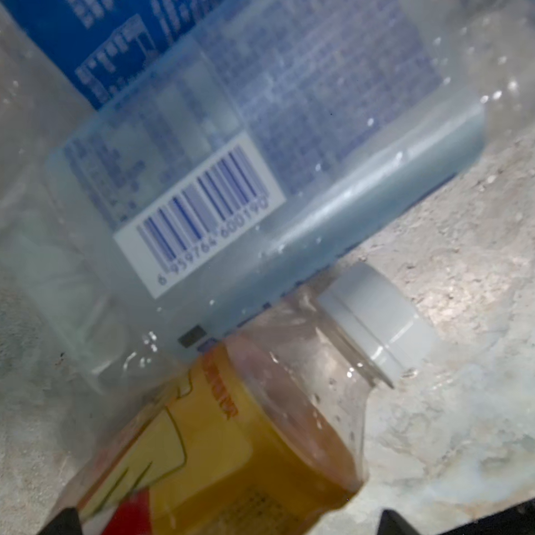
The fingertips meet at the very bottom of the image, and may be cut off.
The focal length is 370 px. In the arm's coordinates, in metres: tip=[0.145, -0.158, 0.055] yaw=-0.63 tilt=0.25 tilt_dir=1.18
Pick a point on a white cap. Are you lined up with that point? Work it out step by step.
White cap: at (370, 326)
Going straight down, the gripper lands at: (224, 528)
Offset right in the image: about 0.036 m
Offset up in the image: about 0.047 m
Image right, in the arm's axes = (cos(yaw), sin(yaw)) = (cos(-0.63), sin(-0.63)) = (0.808, -0.589)
Image up, in the arm's axes = (-sin(yaw), cos(yaw)) = (0.589, 0.808)
Move = offset right * image right + offset up * image up = 0.036 * (0.808, -0.589) + 0.047 * (0.589, 0.808) = (0.057, 0.017) m
Goal = tip + move = (0.145, -0.158) + (0.057, 0.017) = (0.202, -0.141) m
Distance to move = sqrt(0.057^2 + 0.017^2) = 0.059 m
Lined up (within 0.02 m)? 0.059 >= 0.02, so no
